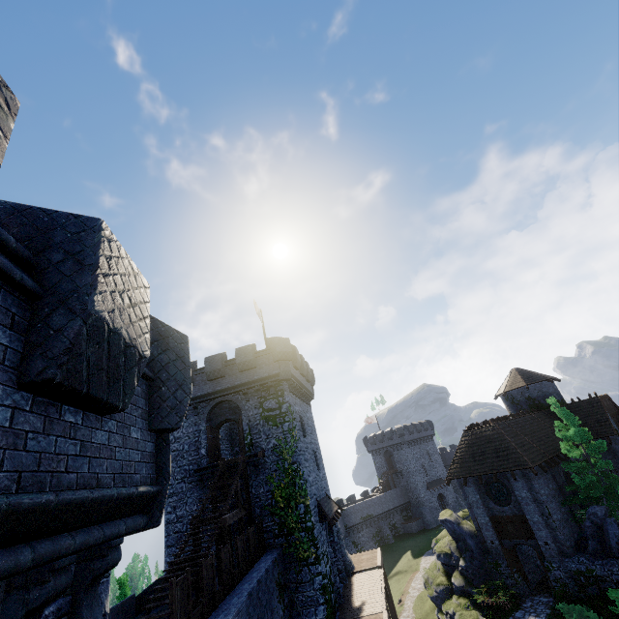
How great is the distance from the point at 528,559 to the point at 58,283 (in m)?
33.4

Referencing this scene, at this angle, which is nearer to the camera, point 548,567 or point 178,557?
point 178,557

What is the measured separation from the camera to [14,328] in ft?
8.45

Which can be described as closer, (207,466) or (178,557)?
(178,557)

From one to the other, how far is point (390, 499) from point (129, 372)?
213 feet

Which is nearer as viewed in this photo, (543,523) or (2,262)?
(2,262)

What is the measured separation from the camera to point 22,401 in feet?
8.31

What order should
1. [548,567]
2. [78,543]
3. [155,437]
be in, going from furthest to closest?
[548,567] > [155,437] > [78,543]

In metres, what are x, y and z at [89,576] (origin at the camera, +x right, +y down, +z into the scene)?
(-2.45, 2.98, 3.45)

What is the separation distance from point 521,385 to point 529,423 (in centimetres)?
652

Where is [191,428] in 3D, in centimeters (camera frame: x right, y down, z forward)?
(-866, 880, 2280)

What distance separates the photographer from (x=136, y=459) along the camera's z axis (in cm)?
433

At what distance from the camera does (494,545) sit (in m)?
23.0

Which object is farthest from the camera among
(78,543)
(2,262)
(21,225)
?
(21,225)

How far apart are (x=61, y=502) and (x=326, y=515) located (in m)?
22.0

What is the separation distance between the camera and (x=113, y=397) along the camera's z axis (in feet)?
11.1

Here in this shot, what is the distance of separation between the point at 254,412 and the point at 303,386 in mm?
6193

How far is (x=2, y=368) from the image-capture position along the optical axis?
2395mm

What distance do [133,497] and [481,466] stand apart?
27.6 meters

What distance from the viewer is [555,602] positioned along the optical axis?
19547mm

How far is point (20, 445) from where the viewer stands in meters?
2.44

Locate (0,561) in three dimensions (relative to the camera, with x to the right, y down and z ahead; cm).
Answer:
(-218, 178, 219)

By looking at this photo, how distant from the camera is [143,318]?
4.06 meters
